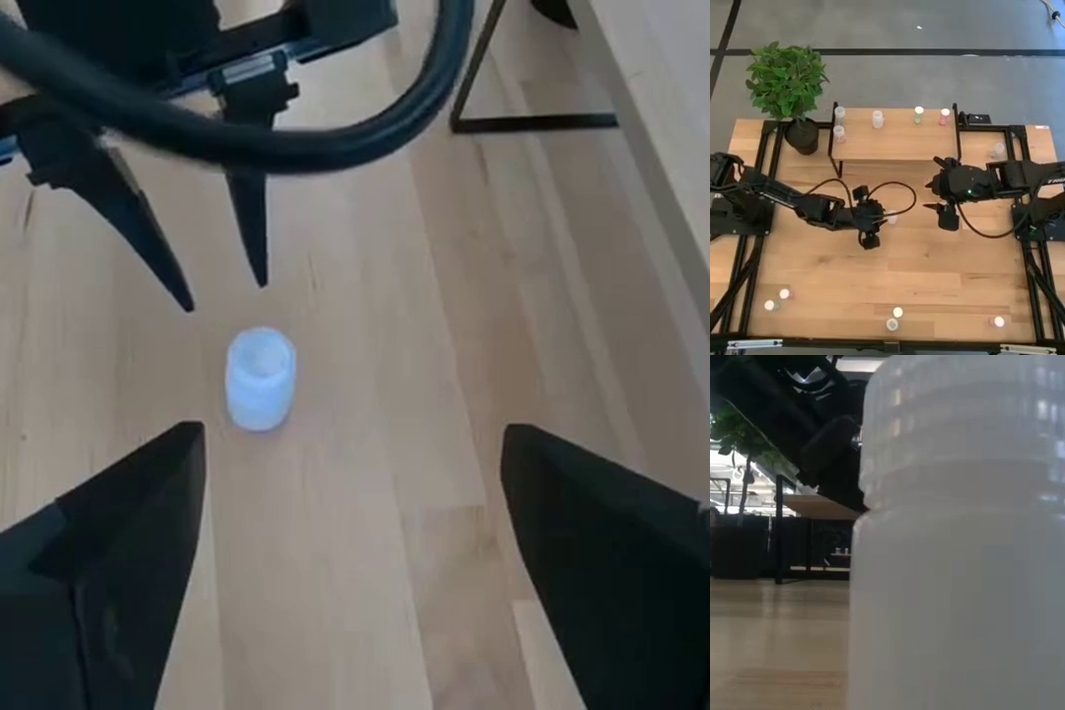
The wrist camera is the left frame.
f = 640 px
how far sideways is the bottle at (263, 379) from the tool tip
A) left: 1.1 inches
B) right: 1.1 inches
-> A) left: 1.1 inches
